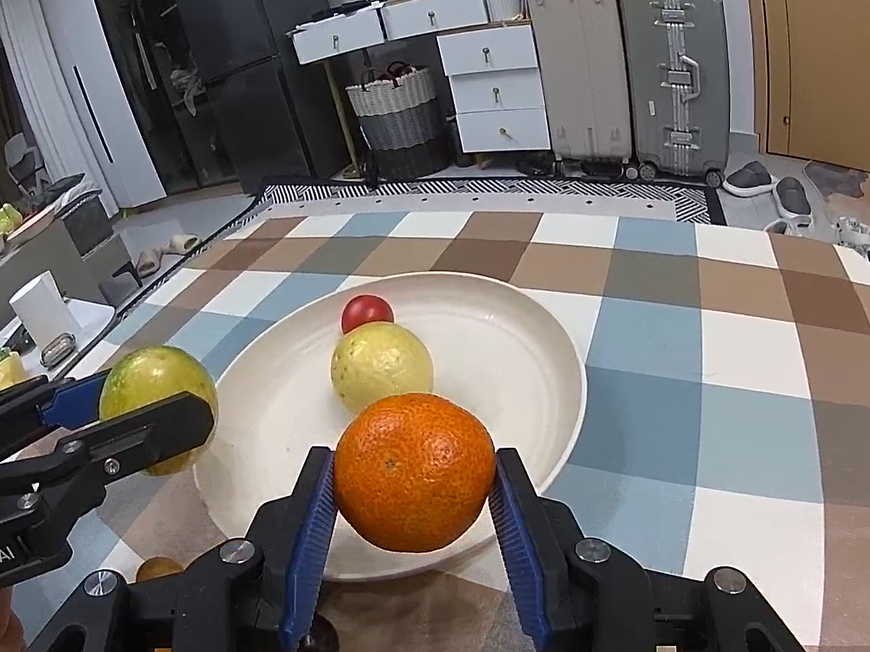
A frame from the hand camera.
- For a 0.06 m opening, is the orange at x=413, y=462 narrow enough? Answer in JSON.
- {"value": true}
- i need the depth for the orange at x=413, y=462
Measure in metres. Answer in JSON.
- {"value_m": 0.108}
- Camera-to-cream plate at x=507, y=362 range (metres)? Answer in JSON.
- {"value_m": 0.267}
